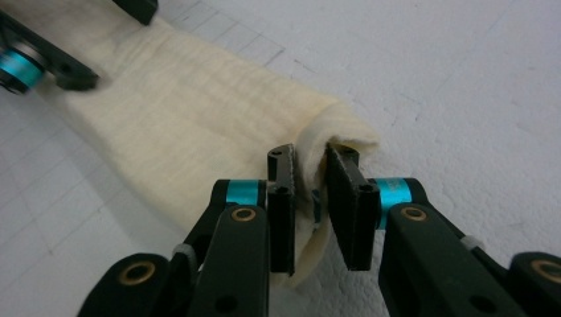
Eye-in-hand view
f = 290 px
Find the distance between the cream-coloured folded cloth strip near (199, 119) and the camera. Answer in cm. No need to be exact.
13 cm from the camera.
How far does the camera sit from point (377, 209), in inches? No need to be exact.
3 in from the camera.
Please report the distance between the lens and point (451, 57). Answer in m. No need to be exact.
It's roughly 0.14 m from the lens.
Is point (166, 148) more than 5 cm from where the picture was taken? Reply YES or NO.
YES
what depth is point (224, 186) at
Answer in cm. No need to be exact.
Somewhere near 8 cm.
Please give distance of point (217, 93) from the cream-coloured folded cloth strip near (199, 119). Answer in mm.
Close to 16 mm.
